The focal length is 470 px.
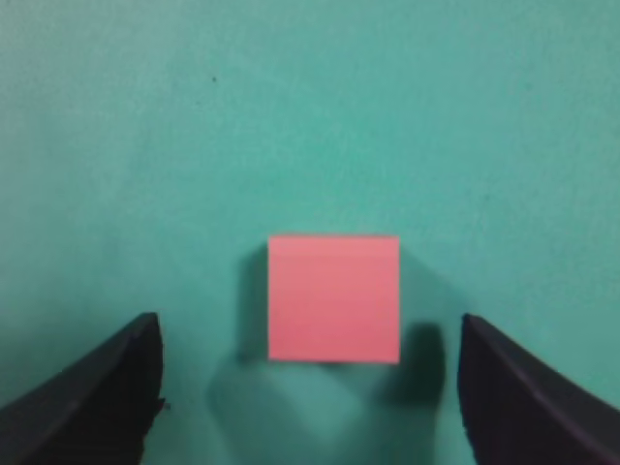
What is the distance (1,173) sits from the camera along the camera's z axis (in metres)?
0.15

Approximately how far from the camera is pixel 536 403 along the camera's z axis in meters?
0.09

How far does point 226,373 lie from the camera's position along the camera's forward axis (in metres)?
0.14

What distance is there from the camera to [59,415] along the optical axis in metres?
0.09

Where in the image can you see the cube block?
(332, 299)

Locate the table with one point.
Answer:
(146, 146)

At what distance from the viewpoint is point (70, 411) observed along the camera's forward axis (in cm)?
8.8
